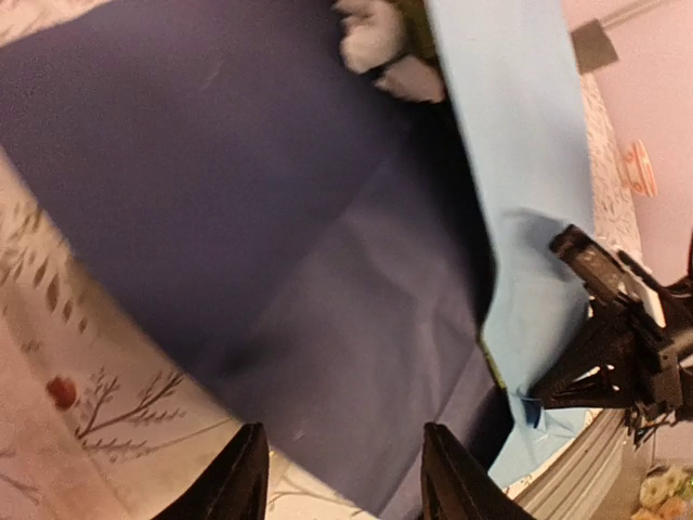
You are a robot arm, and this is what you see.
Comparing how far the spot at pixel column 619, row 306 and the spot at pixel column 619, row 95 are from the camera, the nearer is the spot at pixel column 619, row 306.
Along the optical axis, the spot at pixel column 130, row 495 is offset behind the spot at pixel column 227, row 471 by 0.033 m.
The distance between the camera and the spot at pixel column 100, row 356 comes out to 0.106 m.
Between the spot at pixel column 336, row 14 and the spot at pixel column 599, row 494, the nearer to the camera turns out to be the spot at pixel column 336, row 14.
